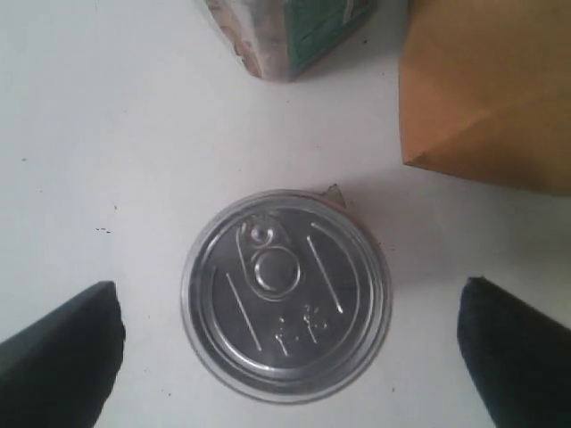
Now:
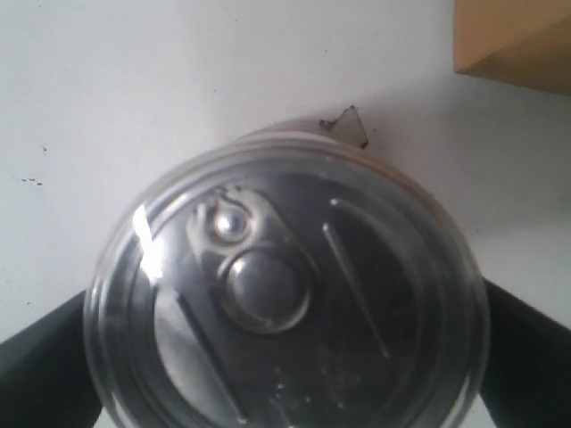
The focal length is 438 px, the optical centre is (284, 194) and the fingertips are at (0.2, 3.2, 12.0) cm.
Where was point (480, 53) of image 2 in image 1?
[416, 152]
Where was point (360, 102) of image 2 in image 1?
[340, 181]
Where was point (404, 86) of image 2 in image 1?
[371, 172]
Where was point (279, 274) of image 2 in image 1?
[283, 263]
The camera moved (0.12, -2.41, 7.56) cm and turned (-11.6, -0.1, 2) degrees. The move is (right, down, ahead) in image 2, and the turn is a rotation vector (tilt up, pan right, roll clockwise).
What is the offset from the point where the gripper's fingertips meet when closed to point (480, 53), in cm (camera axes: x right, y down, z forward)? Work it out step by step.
Match in image 1: (416, 152)
Lens distortion: small
Corrected for the turn = (416, 152) rotated by (11.6, 0.1, -2) degrees = (419, 55)
Shift in x = 419 - 480 = -61 px
Pixels from centre = 419 - 284 = 135 px
Depth = (focal length * move right - pixels from centre * move ahead) / shift = (438 * 0.12 - 135 * 7.56) / (-61) = (52.56 - 1020.6) / (-61) = -968.04 / (-61) = 15.9 cm
Right of the camera ≈ 7.0 cm
Down from the camera ≈ -5.0 cm
Offset = (right, down, depth) - fingertips = (7.0, -5.0, 15.9) - (0.2, 3.2, 12.0) = (6.8, -8.2, 3.9) cm
Between the fingers? no
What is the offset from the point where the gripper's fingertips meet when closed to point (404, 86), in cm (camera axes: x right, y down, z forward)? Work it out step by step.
Match in image 1: (371, 172)
Lens distortion: small
Corrected for the turn = (371, 172) rotated by (11.6, 0.1, -2) degrees = (372, 78)
Shift in x = 372 - 404 = -32 px
Pixels from centre = 372 - 284 = 88 px
Depth = (focal length * move right - pixels from centre * move ahead) / shift = (438 * 0.12 - 88 * 7.56) / (-32) = (52.56 - 665.28) / (-32) = -612.72 / (-32) = 19.1 cm
Right of the camera = (x - centre x) * depth / focal length = (404 - 284) * 19.1 / 438 = 5.2 cm
Down from the camera = (y - centre y) * depth / focal length = (86 - 194) * 19.1 / 438 = -4.7 cm
Offset = (right, down, depth) - fingertips = (5.2, -4.7, 19.1) - (0.2, 3.2, 12.0) = (5.0, -7.9, 7.1) cm
Between the fingers? no
